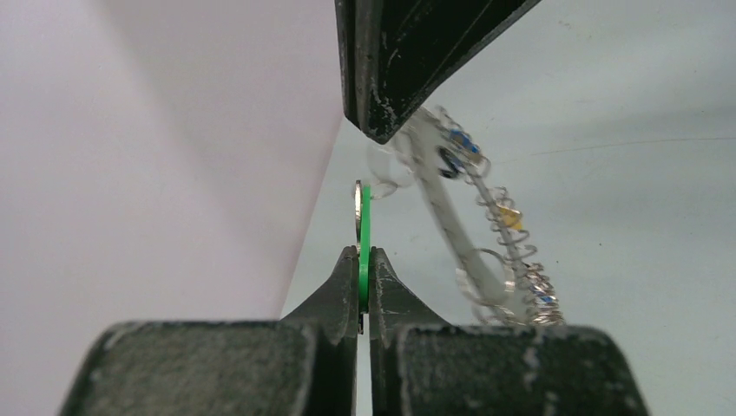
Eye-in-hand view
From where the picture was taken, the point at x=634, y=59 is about 38.3 centimeters away.
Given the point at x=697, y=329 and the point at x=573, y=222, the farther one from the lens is the point at x=573, y=222.
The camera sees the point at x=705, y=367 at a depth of 27.5 centimeters.
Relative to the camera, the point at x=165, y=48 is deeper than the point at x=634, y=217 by 21.7 centimeters.
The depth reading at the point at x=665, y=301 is 30.3 centimeters.
